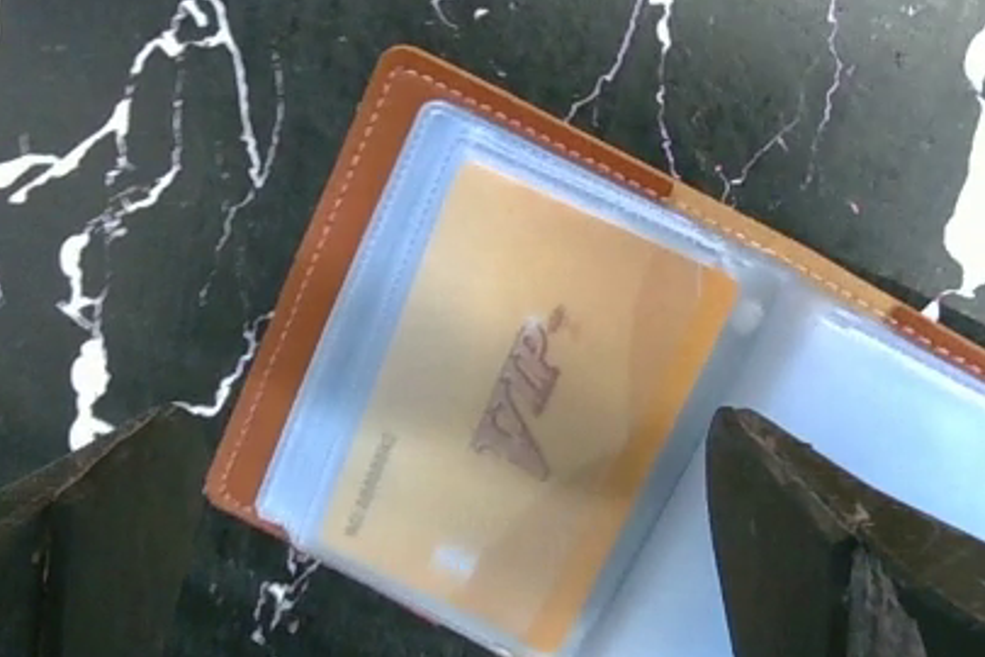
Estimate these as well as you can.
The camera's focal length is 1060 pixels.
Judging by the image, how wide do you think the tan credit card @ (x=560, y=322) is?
Roughly 2.1 inches.
